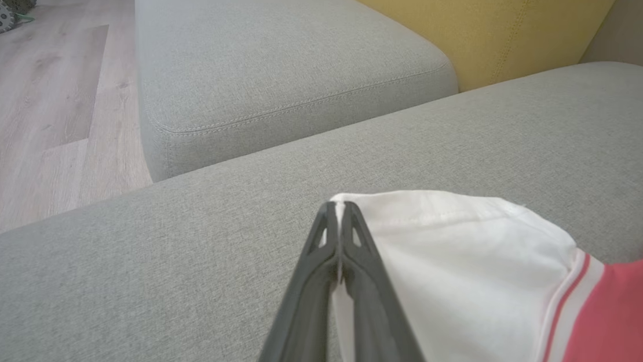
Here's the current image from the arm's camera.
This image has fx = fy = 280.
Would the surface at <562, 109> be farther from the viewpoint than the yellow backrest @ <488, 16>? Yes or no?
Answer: No
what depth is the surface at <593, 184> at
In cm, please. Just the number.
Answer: 22.9
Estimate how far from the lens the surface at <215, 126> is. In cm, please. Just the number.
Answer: 39.6
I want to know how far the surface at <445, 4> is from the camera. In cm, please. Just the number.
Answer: 56.0
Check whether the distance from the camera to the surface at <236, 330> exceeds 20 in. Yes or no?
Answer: No
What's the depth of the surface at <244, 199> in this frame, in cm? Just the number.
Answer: 24.4
